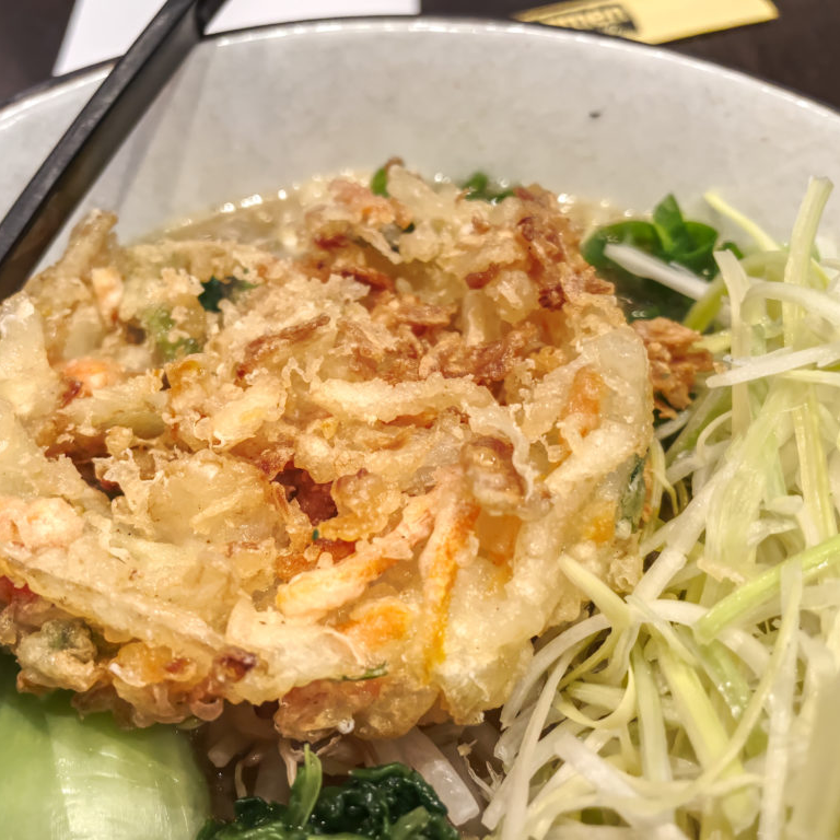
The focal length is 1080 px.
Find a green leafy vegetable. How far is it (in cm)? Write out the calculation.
Position in the image: (663, 247)
Edge pixels: (598, 271), (733, 243)
Size in pixels = sqrt((733 - 598)**2 + (271 - 243)**2) = 138 px
Physical size ~ 2.5 cm
Depth = focal length * physical size / size in pixels = 1080 * 2.5 / 138 = 19.6 cm
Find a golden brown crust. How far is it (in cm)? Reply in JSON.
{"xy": [287, 461], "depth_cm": 14.3}
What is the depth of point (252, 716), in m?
0.14
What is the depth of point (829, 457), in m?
0.15
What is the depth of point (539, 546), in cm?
13.2
